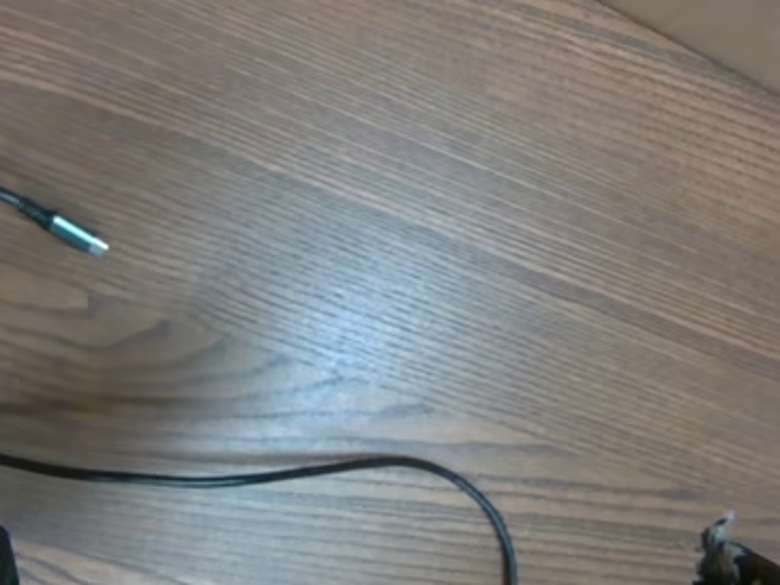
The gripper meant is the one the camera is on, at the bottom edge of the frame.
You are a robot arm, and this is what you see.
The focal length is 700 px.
Input: L/R offset to the silver-tipped plug from the tips? Measure in cm. Roughly is fine. Reply in plain English.
Output: Approximately 14 cm to the left.
Input: Distance from the jaw tips to the silver-tipped plug along the approach axis? Measure in cm. Roughly is fine. Reply in plain English.
Output: Around 25 cm to go.
